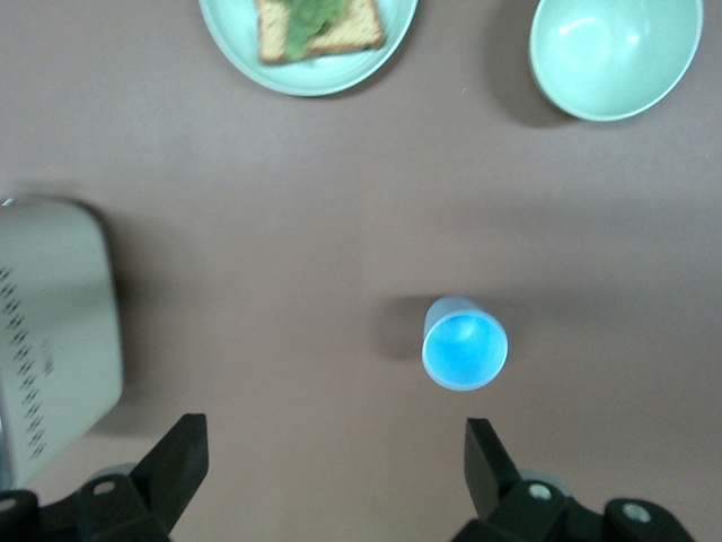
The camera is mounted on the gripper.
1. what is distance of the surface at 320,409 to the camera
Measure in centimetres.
Around 51.7 centimetres.
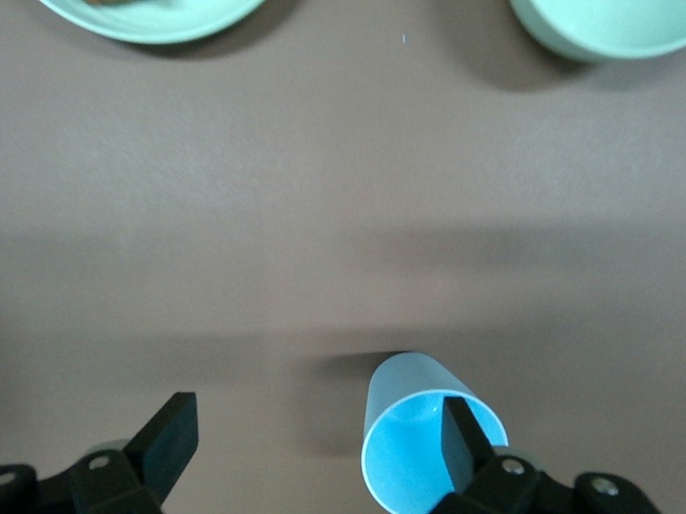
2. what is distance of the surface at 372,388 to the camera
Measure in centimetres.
Around 26.9 centimetres.
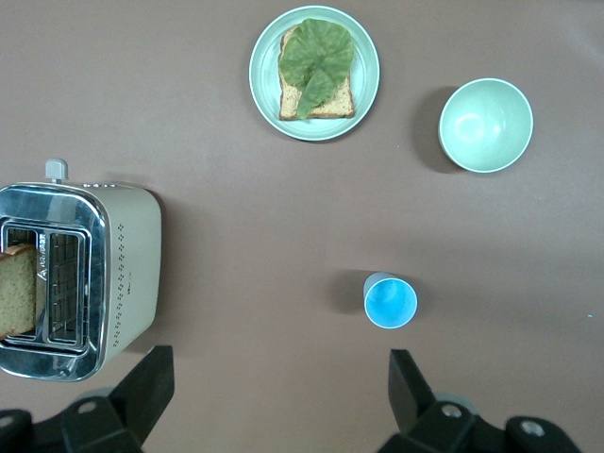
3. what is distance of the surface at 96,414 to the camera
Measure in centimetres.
Around 10.3 centimetres.
